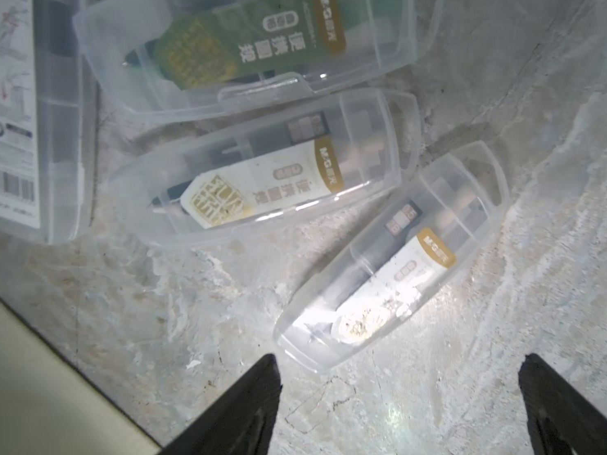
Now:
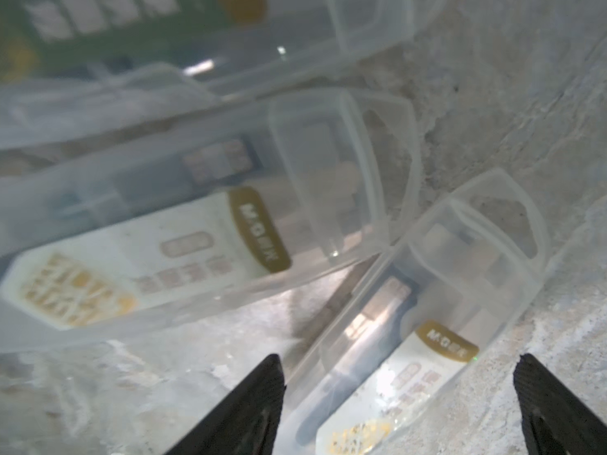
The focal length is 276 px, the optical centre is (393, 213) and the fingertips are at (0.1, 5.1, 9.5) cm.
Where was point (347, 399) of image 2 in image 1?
[363, 284]
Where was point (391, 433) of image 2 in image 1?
[389, 322]
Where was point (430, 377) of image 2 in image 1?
[421, 275]
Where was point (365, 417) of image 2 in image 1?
[372, 303]
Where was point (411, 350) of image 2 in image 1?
[412, 249]
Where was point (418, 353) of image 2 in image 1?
[416, 253]
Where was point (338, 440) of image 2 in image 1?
[350, 321]
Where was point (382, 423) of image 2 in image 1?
[384, 311]
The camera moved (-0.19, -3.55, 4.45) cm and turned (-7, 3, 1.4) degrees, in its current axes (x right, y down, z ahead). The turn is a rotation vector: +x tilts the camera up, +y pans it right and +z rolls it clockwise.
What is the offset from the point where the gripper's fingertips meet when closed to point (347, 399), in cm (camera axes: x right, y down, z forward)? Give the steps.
Same point in image 1: (363, 284)
Lens distortion: small
Without the rotation = (363, 284) rotated by (7, -3, -1.4) degrees = (350, 250)
Shift in y = 250 - 399 = -149 px
Pixels from centre = 250 - 213 = 37 px
Depth = (focal length * move down - pixels from centre * move ahead) / shift = (276 * (-3.55) - 37 * 4.45) / (-149) = (-979.8 - 164.65) / (-149) = -1144.45 / (-149) = 7.7 cm
Right of the camera ~ -1.3 cm
Down from the camera ~ 4.8 cm
From the fingertips = (right, down, depth) - fingertips = (-1.3, 4.8, 7.7) - (0.1, 5.1, 9.5) = (-1.4, -0.3, -1.8) cm
Would closing now pinch that exact spot? maybe
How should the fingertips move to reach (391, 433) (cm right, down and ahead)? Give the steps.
Same point in image 1: (389, 322)
Lens distortion: small
Without the rotation = (389, 322) rotated by (7, -3, -1.4) degrees = (377, 285)
Shift in y = 285 - 433 = -148 px
Pixels from centre = 285 - 213 = 72 px
Depth = (focal length * move down - pixels from centre * move ahead) / shift = (276 * (-3.55) - 72 * 4.45) / (-148) = (-979.8 - 320.4) / (-148) = -1300.2 / (-148) = 8.8 cm
Right of the camera ~ -0.1 cm
Down from the camera ~ 6.5 cm
From the fingertips = (right, down, depth) - fingertips = (-0.1, 6.5, 8.8) - (0.1, 5.1, 9.5) = (-0.2, 1.4, -0.7) cm
Would closing now pinch that exact spot? yes
